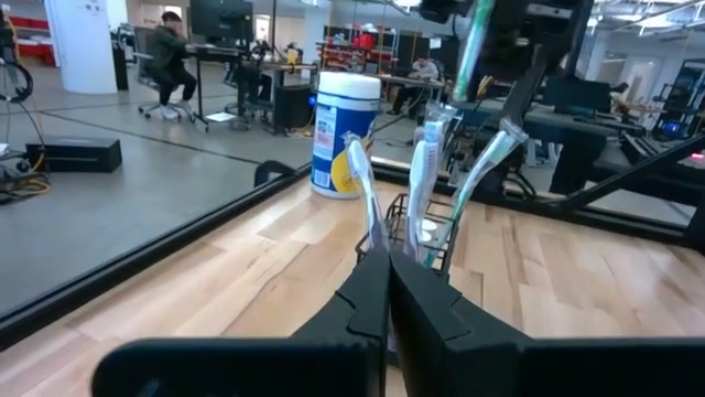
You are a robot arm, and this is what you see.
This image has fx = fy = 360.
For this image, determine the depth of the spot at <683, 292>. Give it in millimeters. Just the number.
537
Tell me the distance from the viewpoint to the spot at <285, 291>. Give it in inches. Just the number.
16.9
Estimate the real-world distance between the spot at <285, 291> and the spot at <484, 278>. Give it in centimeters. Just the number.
27.9
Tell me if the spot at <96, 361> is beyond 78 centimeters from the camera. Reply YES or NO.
NO.
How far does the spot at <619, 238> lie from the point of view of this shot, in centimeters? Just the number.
70.1
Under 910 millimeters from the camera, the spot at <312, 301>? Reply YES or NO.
YES.
